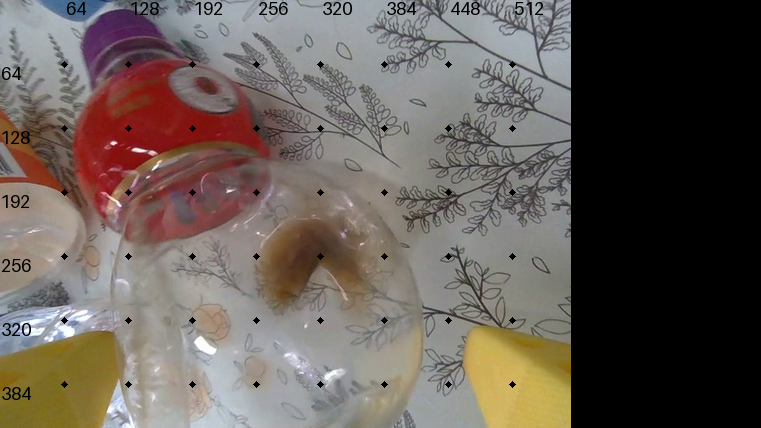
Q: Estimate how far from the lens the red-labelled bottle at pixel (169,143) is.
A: 9.5 cm
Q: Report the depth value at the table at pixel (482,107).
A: 9.9 cm
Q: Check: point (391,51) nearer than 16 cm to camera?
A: yes
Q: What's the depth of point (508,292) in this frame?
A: 10.1 cm
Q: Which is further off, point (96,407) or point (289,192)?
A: point (289,192)
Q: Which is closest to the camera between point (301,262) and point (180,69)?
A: point (180,69)
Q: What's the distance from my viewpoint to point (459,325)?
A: 10.7 cm
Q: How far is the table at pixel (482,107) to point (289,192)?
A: 6.5 cm
